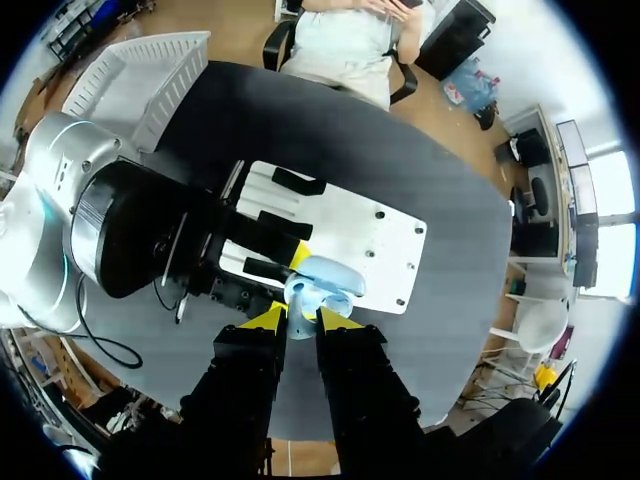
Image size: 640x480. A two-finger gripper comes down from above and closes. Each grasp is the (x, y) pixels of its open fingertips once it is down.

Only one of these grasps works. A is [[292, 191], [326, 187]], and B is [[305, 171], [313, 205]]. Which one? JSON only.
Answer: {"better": "B", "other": "slips"}

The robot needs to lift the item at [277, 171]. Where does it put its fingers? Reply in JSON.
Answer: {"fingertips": [[292, 199], [301, 171]]}

